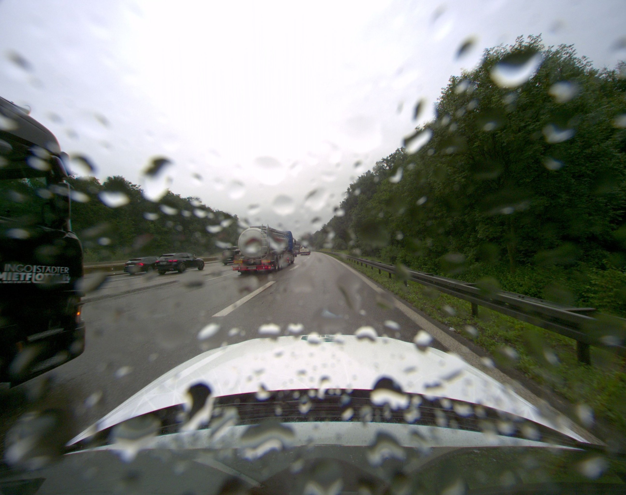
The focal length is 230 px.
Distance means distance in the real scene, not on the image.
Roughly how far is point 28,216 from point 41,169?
21.7 inches

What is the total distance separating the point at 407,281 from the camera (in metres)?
9.23

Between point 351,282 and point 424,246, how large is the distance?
1036cm

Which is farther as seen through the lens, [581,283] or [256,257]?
[256,257]

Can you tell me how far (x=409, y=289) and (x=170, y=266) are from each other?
17138 millimetres

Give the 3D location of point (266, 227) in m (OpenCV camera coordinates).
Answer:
(-3.71, -1.34, 16.91)

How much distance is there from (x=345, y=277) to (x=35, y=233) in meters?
10.4

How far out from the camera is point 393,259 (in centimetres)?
2664

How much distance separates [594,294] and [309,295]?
27.1 ft

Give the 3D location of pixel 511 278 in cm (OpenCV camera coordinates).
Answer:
(820, 133, 988)

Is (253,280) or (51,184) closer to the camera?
(51,184)

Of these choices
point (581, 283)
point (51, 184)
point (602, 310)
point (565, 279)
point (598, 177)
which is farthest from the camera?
point (598, 177)

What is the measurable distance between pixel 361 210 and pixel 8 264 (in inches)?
2082

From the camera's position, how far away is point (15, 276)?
7.62 ft

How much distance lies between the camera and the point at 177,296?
8.07m

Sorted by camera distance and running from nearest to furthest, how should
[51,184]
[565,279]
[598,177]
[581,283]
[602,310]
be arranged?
[51,184]
[602,310]
[581,283]
[565,279]
[598,177]

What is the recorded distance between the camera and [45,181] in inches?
95.0

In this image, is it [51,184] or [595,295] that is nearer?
[51,184]

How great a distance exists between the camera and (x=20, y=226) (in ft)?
7.88

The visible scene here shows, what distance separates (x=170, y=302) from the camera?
23.8 ft

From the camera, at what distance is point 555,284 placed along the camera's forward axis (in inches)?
341

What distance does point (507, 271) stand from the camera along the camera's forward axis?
11558 millimetres

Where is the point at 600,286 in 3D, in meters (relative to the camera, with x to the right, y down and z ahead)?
(8.22, 1.15, 6.80)
